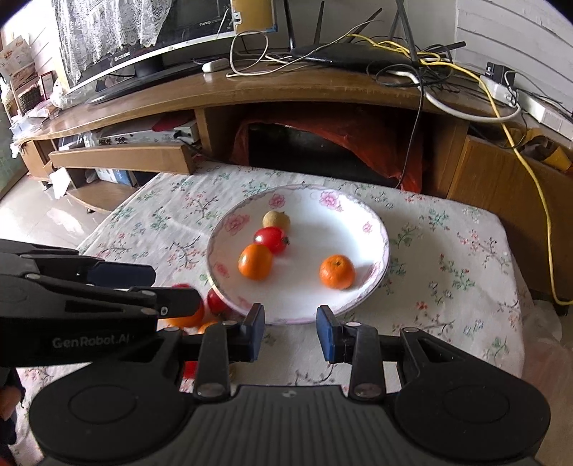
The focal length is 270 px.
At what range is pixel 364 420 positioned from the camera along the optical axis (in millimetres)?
46

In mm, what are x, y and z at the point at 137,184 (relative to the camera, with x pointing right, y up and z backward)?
(-437, 187, -668)

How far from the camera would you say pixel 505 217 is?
0.294 metres

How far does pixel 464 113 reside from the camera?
0.825ft

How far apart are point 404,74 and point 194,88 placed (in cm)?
34.3

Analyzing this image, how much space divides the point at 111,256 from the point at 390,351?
35.2 cm

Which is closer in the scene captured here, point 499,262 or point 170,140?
point 499,262

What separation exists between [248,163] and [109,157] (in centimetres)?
33.2

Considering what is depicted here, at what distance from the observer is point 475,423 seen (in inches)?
1.47

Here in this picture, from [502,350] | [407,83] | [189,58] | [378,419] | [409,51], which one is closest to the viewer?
[378,419]

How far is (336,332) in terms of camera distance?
0.331 ft

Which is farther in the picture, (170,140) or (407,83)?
(170,140)

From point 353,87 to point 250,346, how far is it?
329 mm

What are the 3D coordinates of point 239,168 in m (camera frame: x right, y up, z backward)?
(-0.082, 0.133, -0.422)

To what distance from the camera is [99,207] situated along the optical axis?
64.6cm

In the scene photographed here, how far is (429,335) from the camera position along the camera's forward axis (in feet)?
0.266

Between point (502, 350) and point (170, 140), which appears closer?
point (502, 350)

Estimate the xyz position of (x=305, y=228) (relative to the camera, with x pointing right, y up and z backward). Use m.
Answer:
(0.019, 0.023, -0.306)

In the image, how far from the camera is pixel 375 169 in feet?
1.332

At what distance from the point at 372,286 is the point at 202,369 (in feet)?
0.582

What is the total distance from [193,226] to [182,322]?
0.153 m

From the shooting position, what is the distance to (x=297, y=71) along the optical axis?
1.210 ft

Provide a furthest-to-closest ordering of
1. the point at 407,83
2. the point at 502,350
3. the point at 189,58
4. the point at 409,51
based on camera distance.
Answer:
the point at 189,58, the point at 409,51, the point at 407,83, the point at 502,350
